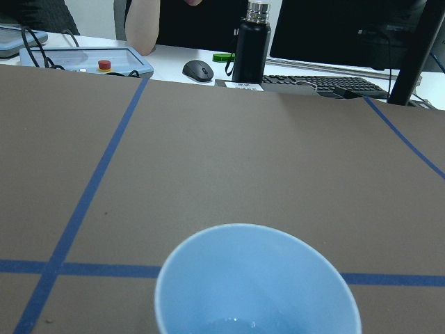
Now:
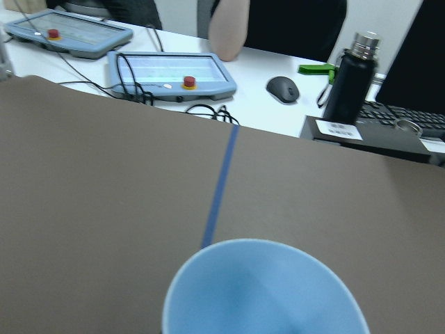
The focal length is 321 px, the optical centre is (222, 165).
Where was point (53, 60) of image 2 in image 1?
out of view
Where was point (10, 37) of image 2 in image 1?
out of view
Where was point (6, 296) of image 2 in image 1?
out of view
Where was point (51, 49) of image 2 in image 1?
out of view
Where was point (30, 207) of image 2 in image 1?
out of view
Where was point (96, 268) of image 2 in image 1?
out of view
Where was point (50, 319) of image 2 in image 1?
out of view
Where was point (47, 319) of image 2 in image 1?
out of view
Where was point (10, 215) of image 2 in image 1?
out of view
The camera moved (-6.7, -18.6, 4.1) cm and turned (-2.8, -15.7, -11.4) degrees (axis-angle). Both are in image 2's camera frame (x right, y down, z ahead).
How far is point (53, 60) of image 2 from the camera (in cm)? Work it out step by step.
Match in image 1: out of view, so can't triangulate
Depth ~ 80.9 cm
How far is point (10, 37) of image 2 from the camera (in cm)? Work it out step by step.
Match in image 1: out of view, so can't triangulate
Depth ~ 88.7 cm
